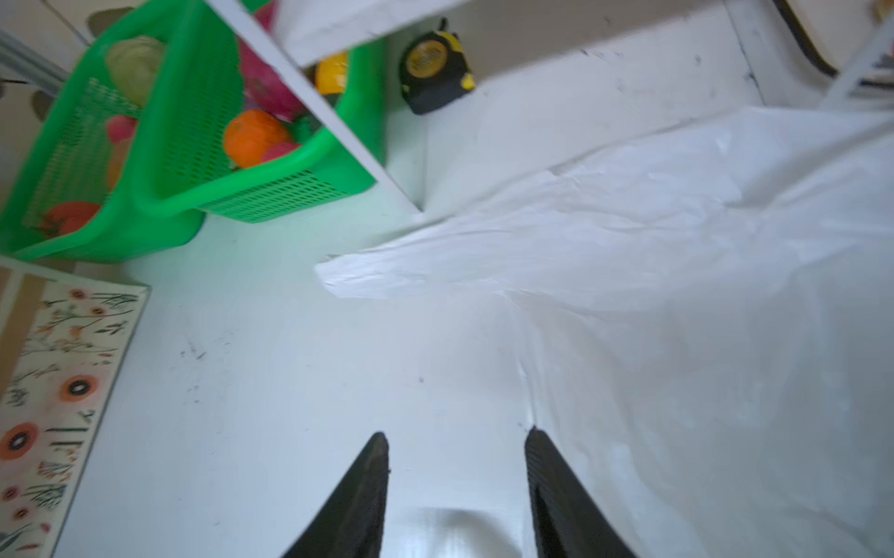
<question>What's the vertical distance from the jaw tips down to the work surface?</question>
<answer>Approx. 13.9cm</answer>
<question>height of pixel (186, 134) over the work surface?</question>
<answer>Approx. 7.0cm</answer>
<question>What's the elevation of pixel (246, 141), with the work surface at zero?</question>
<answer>Approx. 5.4cm</answer>
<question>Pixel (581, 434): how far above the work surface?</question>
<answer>Approx. 0.0cm</answer>
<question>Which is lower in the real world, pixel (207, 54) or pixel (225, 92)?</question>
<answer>Pixel (225, 92)</answer>
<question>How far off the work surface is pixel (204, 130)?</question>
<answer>Approx. 5.7cm</answer>
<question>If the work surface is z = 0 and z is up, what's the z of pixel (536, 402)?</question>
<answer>Approx. 0.0cm</answer>
